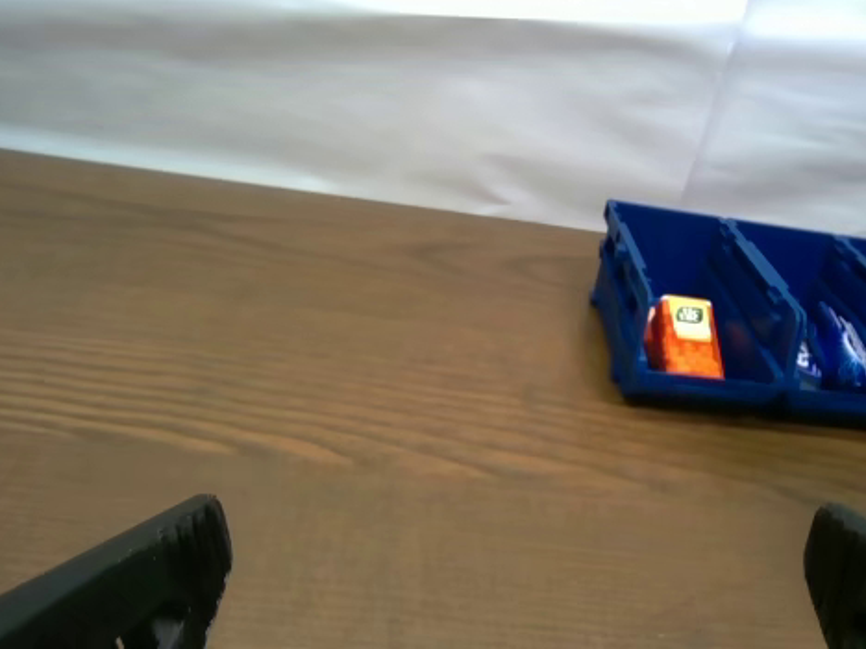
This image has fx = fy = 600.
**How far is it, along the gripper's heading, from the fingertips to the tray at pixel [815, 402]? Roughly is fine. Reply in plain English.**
About 26 cm, forward only.

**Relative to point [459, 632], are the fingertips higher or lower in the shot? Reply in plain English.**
In the shot, the fingertips appear higher than point [459, 632].

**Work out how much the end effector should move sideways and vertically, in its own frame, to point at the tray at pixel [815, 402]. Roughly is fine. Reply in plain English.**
The sideways and vertical offset from the gripper's axis to the tray at pixel [815, 402] is 18 cm to the right and 14 cm down.

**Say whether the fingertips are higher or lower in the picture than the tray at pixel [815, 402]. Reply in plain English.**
The fingertips are lower in the picture.

